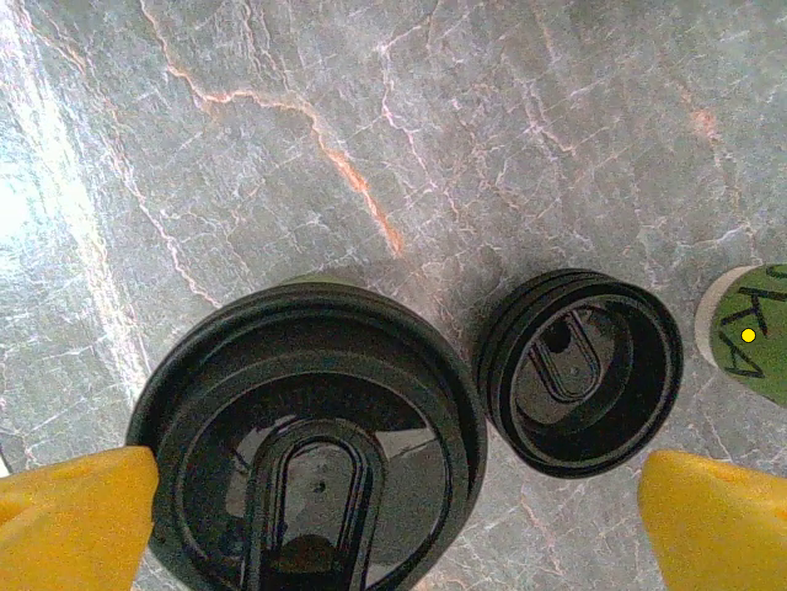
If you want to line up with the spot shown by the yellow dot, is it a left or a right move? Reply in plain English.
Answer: Right.
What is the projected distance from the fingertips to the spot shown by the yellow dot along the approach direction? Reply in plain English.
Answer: The spot shown by the yellow dot: 12.5 centimeters.
